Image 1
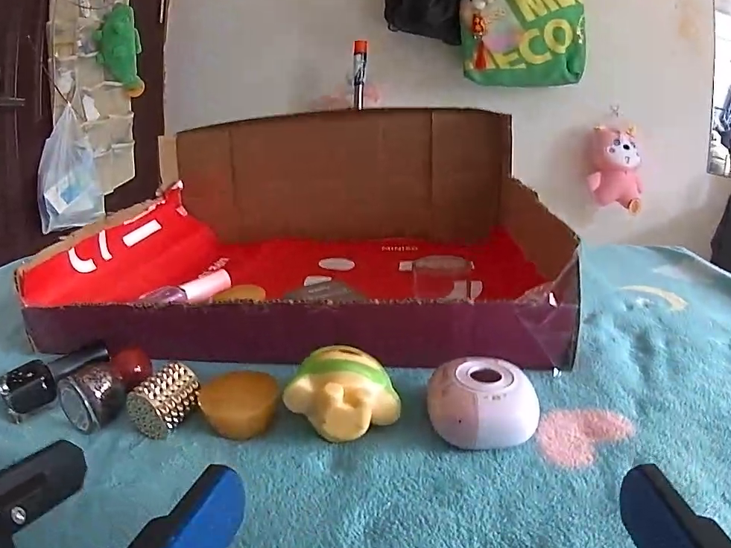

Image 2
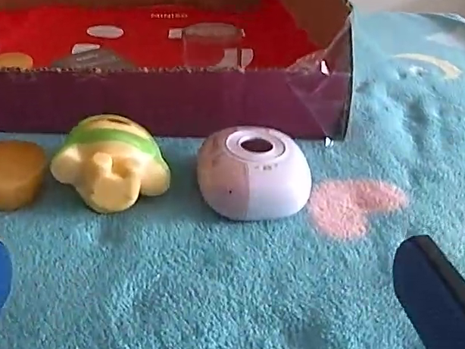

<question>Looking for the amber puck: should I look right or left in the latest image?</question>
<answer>left</answer>
